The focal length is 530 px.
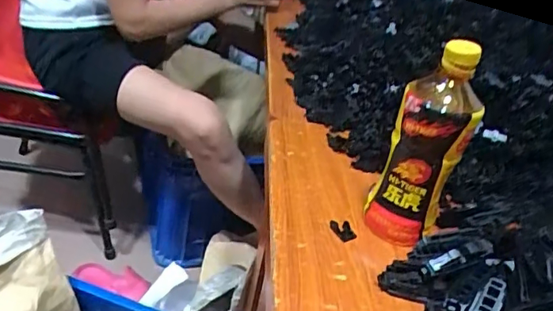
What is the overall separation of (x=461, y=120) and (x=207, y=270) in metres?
0.814

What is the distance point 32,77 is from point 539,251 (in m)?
1.022

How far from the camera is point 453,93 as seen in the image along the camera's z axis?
479 mm

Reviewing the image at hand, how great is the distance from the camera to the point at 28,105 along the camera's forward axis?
1156mm

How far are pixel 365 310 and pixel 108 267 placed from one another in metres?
0.936

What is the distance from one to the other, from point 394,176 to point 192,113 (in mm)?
484

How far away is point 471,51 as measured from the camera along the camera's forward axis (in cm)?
44.3

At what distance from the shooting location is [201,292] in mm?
1018

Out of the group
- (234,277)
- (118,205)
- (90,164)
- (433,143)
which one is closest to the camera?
(433,143)

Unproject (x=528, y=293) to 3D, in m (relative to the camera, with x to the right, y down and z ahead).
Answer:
(0.210, 0.115, 0.444)

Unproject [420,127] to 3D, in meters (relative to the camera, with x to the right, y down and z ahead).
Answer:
(0.127, -0.025, 0.469)

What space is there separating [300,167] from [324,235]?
0.120 m

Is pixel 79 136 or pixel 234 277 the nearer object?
pixel 234 277

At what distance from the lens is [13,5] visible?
108.2cm

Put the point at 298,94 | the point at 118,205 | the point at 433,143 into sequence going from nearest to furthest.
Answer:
the point at 433,143 → the point at 298,94 → the point at 118,205

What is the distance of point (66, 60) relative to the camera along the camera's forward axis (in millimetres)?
1043

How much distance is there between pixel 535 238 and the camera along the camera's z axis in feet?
1.656

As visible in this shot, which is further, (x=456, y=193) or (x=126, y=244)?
(x=126, y=244)

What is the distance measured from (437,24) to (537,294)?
428mm

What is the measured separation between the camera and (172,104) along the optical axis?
909 millimetres

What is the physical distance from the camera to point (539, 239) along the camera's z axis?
0.501 meters

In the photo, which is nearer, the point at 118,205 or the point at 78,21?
the point at 78,21

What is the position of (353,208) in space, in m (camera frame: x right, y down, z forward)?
(0.082, 0.056, 0.563)
